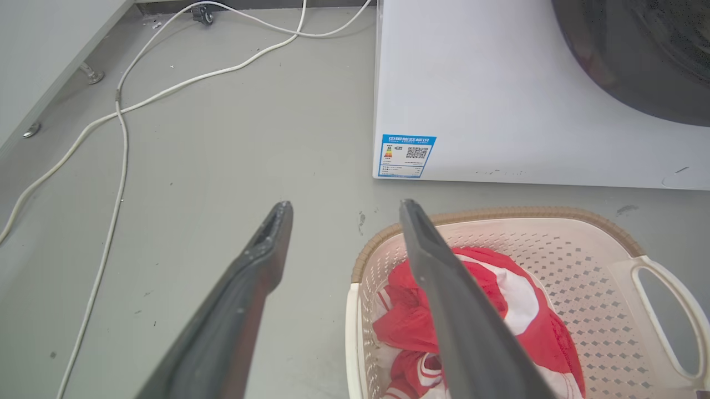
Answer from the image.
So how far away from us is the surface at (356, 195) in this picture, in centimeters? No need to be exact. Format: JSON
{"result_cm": 49}
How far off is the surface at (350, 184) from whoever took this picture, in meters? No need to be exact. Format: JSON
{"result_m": 0.50}
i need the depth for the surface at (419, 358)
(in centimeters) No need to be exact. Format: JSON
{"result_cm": 29}
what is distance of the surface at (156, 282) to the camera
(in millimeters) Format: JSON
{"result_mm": 437}
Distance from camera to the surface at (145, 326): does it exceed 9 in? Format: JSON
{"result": true}
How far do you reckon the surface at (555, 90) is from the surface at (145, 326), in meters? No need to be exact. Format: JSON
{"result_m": 0.62}
